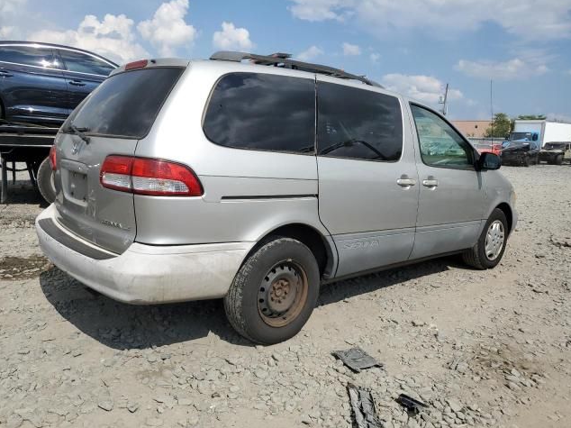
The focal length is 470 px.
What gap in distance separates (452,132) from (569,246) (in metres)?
3.02

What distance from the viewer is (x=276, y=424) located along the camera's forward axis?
254 centimetres

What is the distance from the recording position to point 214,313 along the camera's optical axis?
12.3 ft

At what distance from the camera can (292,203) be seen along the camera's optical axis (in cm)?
320

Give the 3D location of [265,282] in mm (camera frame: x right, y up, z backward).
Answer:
(-136, -460, -3188)

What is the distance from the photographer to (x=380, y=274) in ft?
16.5

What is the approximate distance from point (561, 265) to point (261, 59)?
447 centimetres

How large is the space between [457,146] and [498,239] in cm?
136

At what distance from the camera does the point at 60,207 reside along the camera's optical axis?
11.7 feet

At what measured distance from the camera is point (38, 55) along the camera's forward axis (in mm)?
7360

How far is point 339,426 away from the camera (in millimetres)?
2540

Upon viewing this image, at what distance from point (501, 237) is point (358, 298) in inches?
87.9

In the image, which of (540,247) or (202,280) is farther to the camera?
(540,247)

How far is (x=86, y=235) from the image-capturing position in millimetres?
3145

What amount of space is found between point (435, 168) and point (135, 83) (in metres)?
2.70

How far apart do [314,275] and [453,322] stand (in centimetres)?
139

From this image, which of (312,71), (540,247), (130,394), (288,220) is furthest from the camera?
(540,247)

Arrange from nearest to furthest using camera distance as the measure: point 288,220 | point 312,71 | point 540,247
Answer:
point 288,220 → point 312,71 → point 540,247

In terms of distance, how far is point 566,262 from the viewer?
5.77 meters

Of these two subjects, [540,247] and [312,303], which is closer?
[312,303]

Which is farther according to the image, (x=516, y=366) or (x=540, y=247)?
(x=540, y=247)

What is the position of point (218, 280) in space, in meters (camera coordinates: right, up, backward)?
(-0.41, -0.41, -2.91)

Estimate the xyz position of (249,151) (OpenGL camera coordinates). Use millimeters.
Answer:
(-231, 394, -3006)
